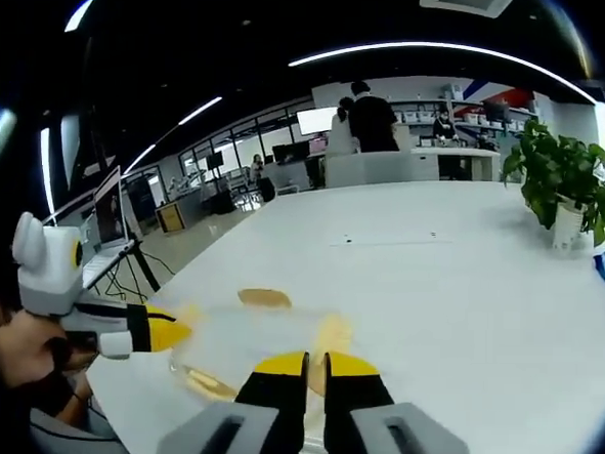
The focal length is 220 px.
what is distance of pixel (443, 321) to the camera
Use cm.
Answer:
22 cm
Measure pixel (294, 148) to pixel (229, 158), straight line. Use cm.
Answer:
206 cm
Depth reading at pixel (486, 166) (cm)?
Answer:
207 cm
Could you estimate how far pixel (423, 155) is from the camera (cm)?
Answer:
224 cm
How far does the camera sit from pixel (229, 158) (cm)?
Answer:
542 cm
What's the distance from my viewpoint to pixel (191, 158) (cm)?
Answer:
543 cm
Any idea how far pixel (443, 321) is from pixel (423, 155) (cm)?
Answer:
260 cm
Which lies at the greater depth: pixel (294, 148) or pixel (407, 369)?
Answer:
pixel (294, 148)
